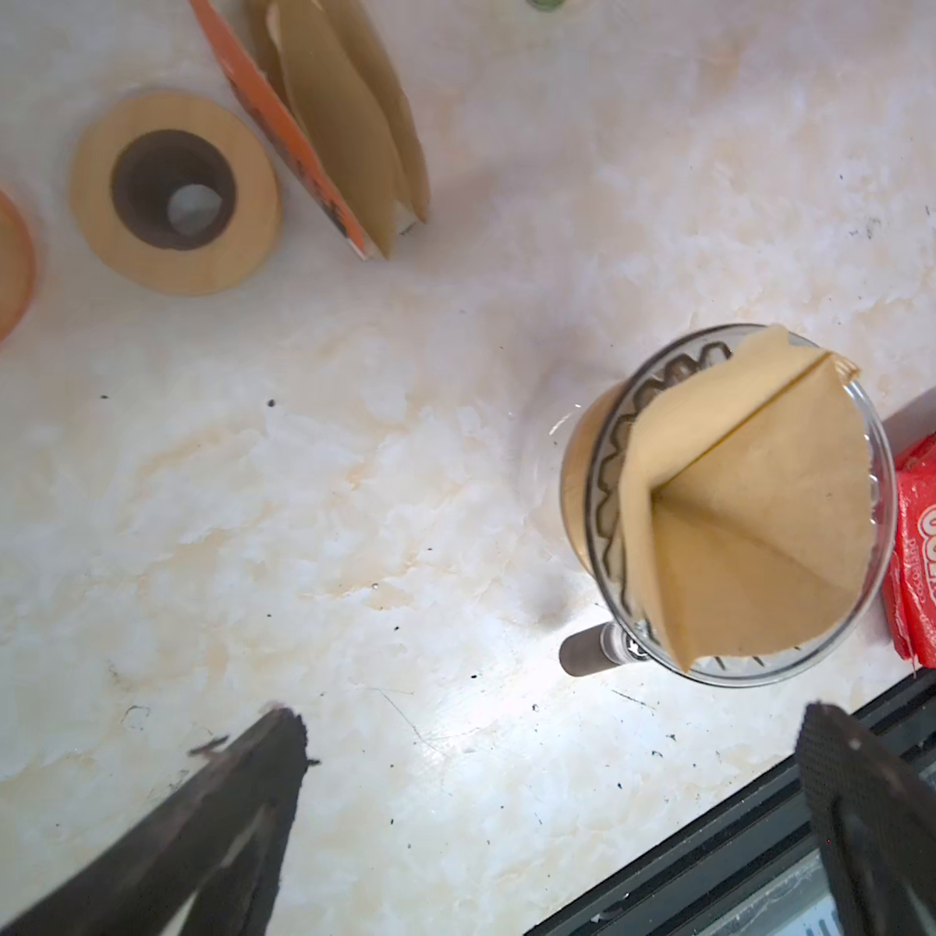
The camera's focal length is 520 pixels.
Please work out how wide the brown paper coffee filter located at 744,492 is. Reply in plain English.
I'd put it at 0.083 metres.
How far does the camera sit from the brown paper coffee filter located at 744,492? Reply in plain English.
It's 0.206 metres away.
